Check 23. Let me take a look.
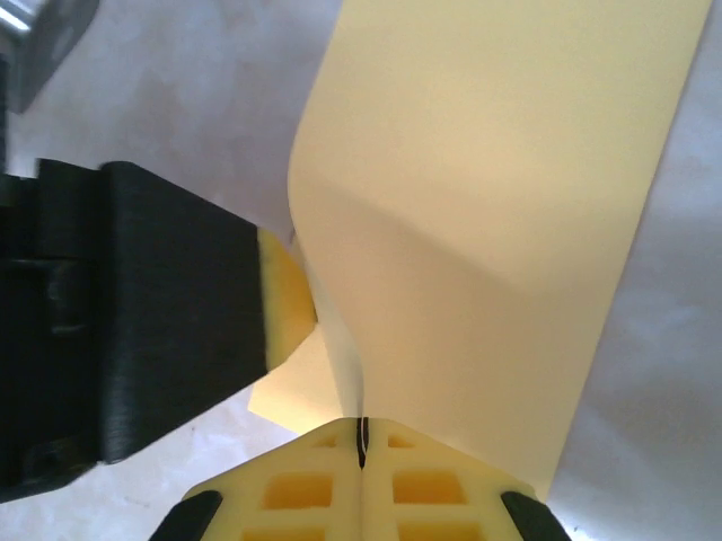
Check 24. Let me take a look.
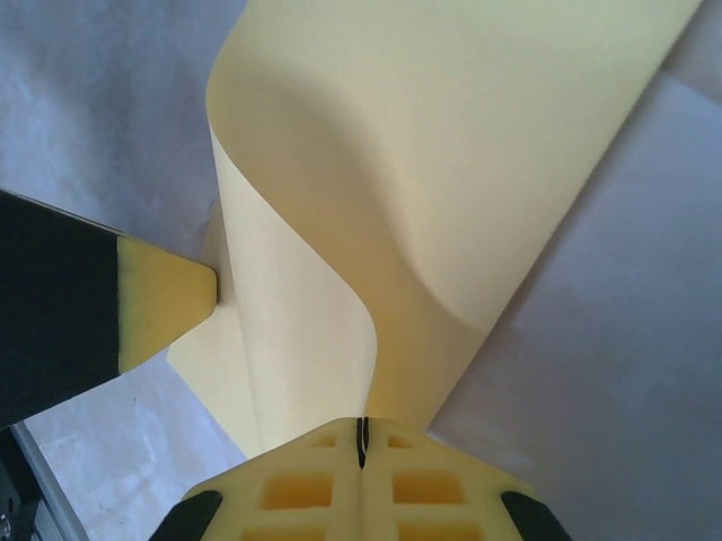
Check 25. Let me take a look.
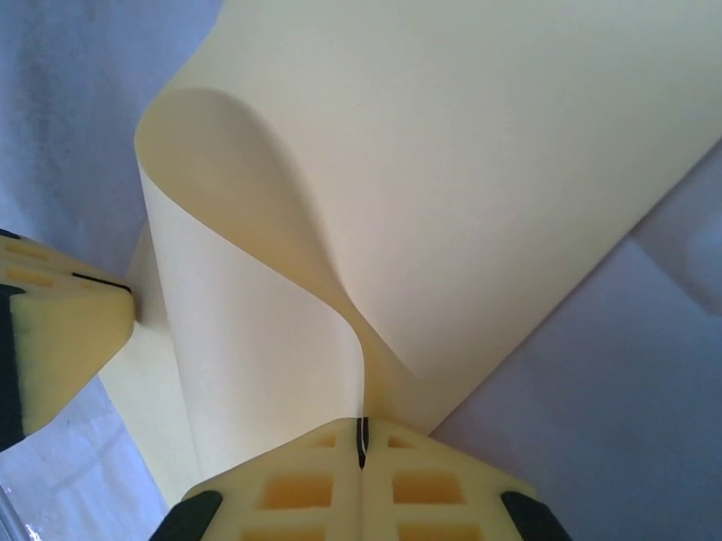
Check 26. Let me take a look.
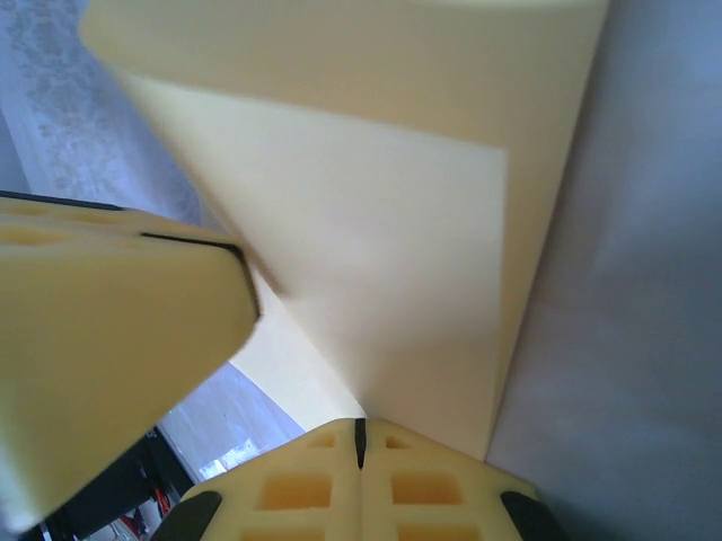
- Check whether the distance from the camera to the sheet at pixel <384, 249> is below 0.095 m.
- Yes
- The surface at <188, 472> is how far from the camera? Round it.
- ~0.29 m
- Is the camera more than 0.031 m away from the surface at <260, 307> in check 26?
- Yes
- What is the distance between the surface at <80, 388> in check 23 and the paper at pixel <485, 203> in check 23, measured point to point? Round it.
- ~0.11 m
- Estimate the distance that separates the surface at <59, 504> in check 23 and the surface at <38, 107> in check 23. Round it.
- ~0.18 m
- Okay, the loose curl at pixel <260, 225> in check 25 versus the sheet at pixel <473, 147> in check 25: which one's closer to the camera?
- The sheet
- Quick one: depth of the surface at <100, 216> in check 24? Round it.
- ~0.19 m
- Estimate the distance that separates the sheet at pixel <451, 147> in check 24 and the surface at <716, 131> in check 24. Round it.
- ~0.05 m
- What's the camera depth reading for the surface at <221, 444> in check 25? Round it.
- ~0.12 m
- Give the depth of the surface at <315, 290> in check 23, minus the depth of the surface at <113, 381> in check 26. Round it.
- 0.09 m
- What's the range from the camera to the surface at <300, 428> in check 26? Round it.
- ~0.12 m
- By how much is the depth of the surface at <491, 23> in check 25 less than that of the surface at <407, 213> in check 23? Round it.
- 0.06 m
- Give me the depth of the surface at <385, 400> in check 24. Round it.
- ~0.11 m
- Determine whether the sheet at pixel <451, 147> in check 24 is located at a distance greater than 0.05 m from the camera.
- Yes
